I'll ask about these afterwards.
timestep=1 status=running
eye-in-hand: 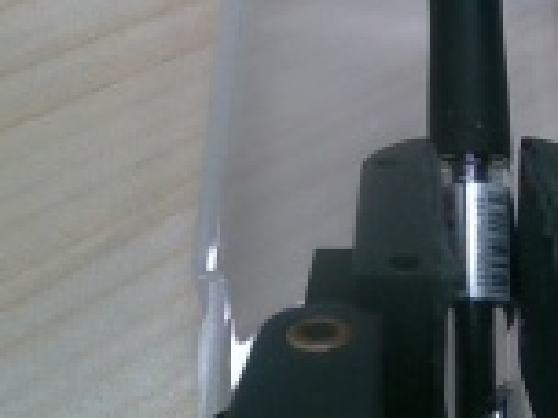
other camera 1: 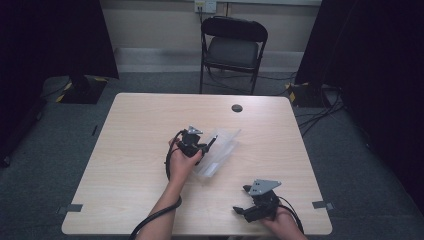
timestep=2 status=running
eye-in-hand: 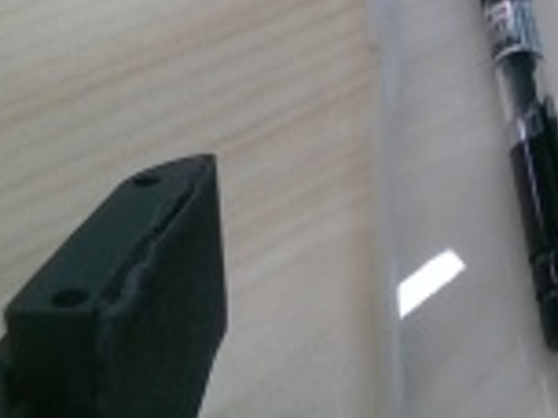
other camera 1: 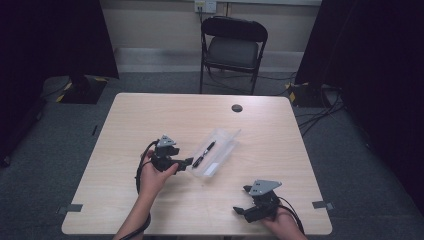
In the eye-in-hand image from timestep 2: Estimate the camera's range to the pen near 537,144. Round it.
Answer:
About 16 cm from the camera.
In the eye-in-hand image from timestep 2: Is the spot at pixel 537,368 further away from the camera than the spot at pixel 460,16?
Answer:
No.
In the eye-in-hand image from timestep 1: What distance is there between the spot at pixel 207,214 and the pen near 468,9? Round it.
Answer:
It comes to 6 cm.
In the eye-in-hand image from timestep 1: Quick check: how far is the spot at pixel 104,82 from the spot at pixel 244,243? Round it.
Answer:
Straight line: 4 cm.
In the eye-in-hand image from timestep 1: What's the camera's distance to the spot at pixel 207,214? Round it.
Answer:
Approximately 14 cm.
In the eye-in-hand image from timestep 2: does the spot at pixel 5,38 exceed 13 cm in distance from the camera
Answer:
Yes.
